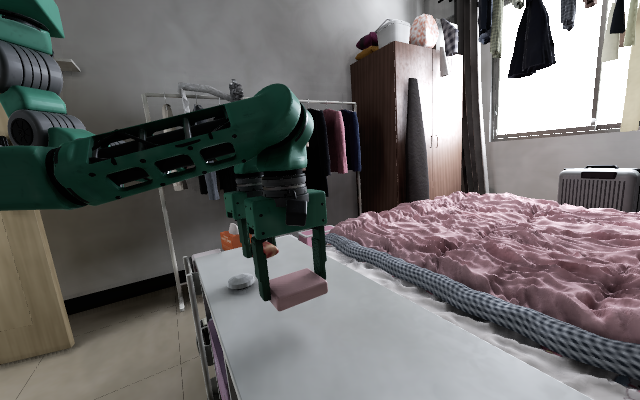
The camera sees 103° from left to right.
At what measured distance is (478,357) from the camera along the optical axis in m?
0.33

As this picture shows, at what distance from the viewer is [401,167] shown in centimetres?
253.5

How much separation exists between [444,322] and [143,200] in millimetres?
2304

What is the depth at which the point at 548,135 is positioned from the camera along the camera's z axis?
262.1cm

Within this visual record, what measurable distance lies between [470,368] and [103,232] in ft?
8.00

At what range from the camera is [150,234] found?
2.10 metres

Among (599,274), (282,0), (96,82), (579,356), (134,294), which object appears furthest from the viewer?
(282,0)

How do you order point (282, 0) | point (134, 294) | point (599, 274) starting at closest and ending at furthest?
point (599, 274) → point (134, 294) → point (282, 0)

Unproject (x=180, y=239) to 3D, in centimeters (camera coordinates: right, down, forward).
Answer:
(-119.9, 33.9, 221.6)

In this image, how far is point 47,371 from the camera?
135.7cm

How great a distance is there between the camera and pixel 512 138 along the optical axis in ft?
9.49

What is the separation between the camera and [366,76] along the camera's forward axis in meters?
2.69

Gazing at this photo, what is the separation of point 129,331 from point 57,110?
5.101 ft

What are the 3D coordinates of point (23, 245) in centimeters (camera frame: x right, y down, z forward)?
(-158.8, 24.4, 138.2)

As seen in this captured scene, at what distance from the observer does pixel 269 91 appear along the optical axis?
344mm

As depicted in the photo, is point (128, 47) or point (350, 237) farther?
point (128, 47)

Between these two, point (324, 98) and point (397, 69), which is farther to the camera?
point (324, 98)

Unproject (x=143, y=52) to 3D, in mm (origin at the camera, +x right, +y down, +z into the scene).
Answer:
(-1336, -1117, 1953)

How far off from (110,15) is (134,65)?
0.34 metres

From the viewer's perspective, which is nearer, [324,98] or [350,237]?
[350,237]

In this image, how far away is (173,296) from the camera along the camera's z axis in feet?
6.69

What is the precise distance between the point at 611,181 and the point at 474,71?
173.3 centimetres

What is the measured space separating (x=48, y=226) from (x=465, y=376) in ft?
8.31
